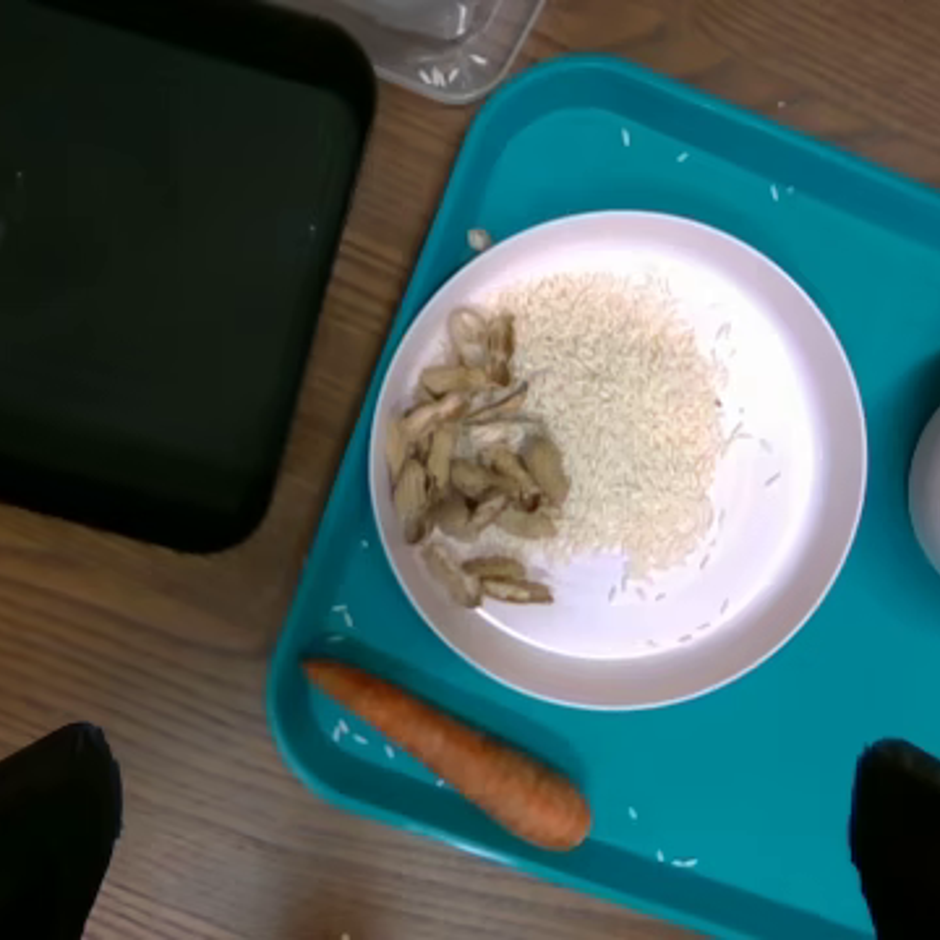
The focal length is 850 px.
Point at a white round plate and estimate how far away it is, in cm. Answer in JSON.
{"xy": [633, 648], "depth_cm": 34.0}
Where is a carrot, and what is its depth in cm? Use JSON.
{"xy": [523, 795], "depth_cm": 32.0}
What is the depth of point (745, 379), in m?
0.333
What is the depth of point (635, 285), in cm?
32.7
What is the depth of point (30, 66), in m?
0.315
